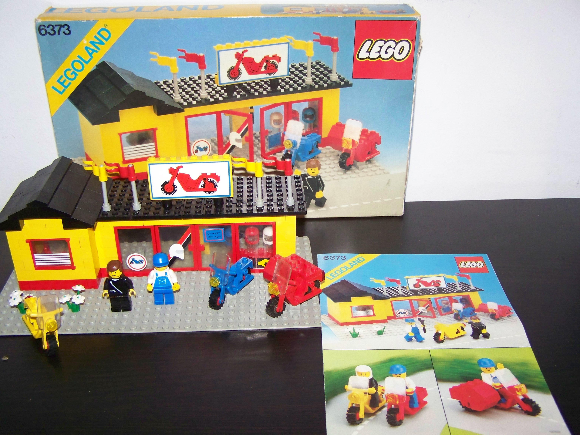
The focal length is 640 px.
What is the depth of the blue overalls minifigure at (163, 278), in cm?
48.3
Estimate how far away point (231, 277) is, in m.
0.480
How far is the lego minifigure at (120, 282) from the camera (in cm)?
47.5
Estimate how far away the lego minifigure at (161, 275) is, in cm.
48.3
